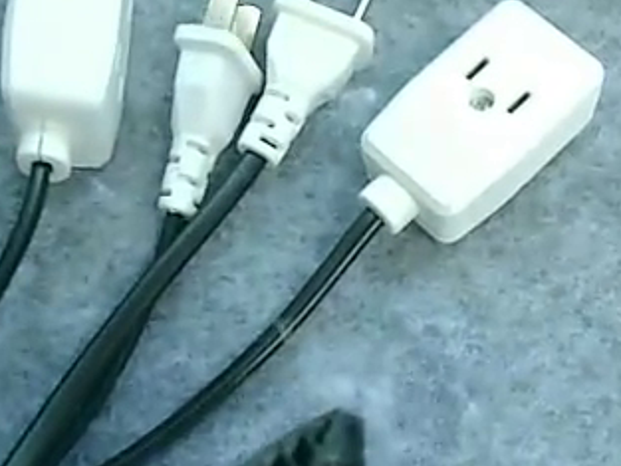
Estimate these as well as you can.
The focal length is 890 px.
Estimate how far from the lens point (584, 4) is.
Around 21.6 centimetres
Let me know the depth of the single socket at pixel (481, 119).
Around 17.8 centimetres
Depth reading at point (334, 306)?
Around 18.5 centimetres
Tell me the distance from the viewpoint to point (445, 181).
Around 17.3 centimetres
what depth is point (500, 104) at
Around 18.0 centimetres
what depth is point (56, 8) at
Around 18.7 centimetres
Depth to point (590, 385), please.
Around 17.4 centimetres
